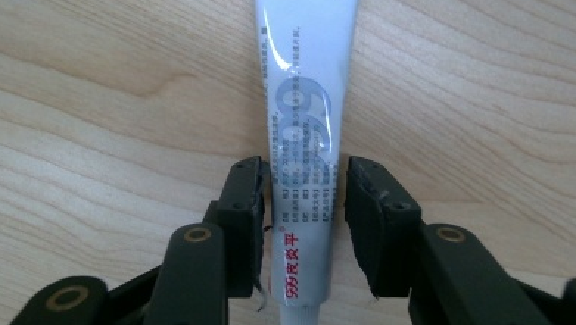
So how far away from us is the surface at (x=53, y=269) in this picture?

Somewhere near 0.120 m.

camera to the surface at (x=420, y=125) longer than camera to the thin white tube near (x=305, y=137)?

Yes

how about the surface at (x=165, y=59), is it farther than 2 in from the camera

Yes

